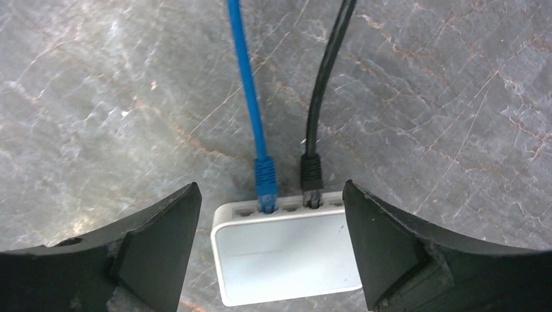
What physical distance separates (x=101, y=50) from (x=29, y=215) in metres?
0.12

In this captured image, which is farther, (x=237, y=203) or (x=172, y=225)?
(x=237, y=203)

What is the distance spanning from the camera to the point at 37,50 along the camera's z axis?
0.14 m

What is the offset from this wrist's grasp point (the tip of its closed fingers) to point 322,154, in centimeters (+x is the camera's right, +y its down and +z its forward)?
(3.3, -1.8, 3.3)

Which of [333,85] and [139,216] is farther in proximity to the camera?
[333,85]

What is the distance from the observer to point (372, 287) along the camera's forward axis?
0.11m

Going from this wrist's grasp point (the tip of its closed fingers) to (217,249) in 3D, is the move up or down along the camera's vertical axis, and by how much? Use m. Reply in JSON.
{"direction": "down", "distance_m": 0.041}

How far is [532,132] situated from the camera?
0.631ft

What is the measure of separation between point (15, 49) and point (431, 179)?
0.851 ft

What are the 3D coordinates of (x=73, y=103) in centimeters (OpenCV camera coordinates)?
(-11.2, -3.0, 15.5)

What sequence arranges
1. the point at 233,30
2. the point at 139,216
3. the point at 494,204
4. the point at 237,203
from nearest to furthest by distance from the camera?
the point at 139,216 < the point at 233,30 < the point at 237,203 < the point at 494,204

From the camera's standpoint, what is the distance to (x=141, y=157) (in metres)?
0.17

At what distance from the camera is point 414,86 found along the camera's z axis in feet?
0.56

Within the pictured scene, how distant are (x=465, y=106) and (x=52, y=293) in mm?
216

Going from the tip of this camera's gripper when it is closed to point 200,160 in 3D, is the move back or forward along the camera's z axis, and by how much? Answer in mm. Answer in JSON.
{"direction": "forward", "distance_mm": 26}

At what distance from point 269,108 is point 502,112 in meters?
0.15

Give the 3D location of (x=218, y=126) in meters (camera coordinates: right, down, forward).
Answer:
(-0.034, -0.018, 0.168)

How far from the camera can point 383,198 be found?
0.656 ft

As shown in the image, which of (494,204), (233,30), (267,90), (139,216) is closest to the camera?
(139,216)

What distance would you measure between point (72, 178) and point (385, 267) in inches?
7.10

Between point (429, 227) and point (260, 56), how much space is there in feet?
0.39

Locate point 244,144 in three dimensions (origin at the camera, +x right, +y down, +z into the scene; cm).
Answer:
(-1.9, -0.8, 17.4)

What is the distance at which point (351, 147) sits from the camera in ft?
0.60

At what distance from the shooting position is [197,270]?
0.679ft

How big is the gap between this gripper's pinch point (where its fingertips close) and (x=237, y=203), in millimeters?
47

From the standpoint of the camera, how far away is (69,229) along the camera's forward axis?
0.603 feet
